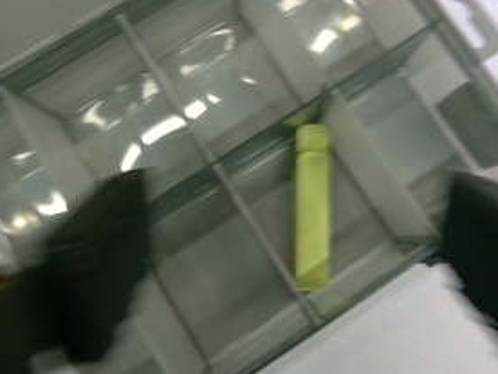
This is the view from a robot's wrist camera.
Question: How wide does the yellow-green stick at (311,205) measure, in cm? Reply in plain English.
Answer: To fit around the yellow-green stick at (311,205), the fingers should spread 1.4 centimetres.

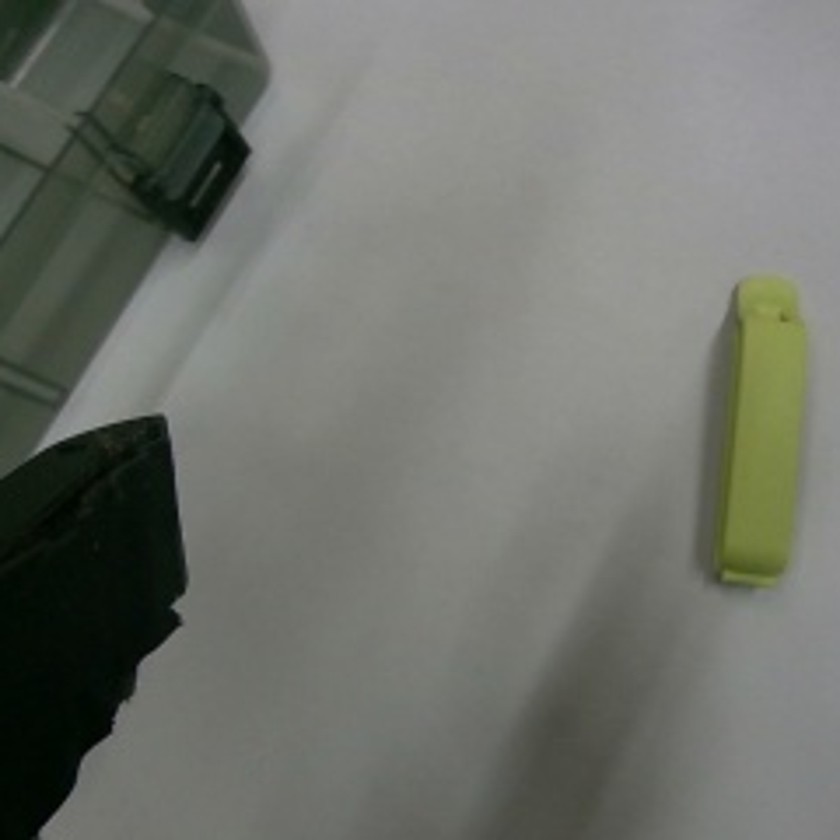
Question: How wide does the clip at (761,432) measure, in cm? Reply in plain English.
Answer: To fit around the clip at (761,432), the fingers should spread 1.4 centimetres.

